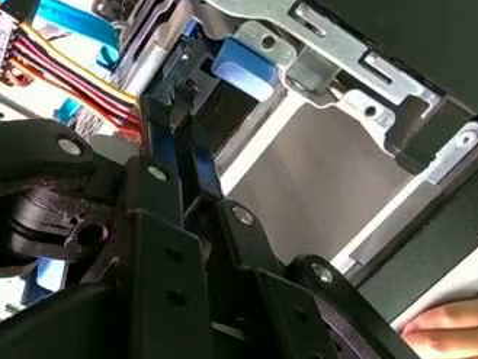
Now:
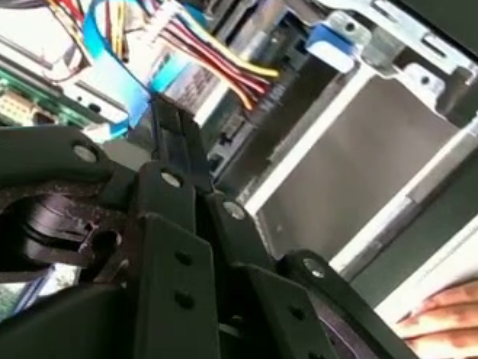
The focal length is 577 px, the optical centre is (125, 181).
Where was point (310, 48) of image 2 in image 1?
[217, 70]
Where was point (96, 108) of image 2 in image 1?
hidden
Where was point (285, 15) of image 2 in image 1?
[193, 25]
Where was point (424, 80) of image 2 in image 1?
[369, 110]
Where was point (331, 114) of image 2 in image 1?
[254, 151]
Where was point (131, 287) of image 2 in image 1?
on the gripper
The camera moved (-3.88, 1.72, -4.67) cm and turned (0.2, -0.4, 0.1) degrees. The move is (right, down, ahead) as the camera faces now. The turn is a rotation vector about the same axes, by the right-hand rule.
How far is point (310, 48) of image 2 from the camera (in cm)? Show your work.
Match in image 1: (217, 70)
Lens distortion: small
Corrected for the turn = (217, 70) rotated by (-0.2, 0.4, -0.1) degrees = (221, 72)
Disparity in x = 221 − 310 = -89 px
Pixels from centre = 221 − 125 = 96 px
Depth = (focal length × move right − pixels from centre × move ahead) / disparity = (577 × (-3.88) − 96 × (-4.67)) / (-89) = (-2238.76 − (-448.32)) / (-89) = -1790.44 / (-89) = 20.1 cm
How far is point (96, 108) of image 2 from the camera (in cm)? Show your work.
Match in image 1: hidden, so can't triangulate
Depth ≈ 37.3 cm
